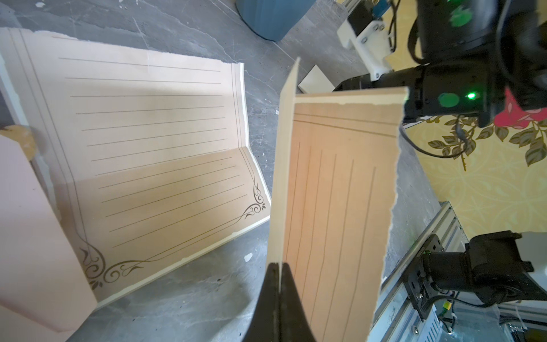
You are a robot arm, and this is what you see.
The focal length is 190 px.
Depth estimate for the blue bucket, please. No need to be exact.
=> Approximately 13 inches
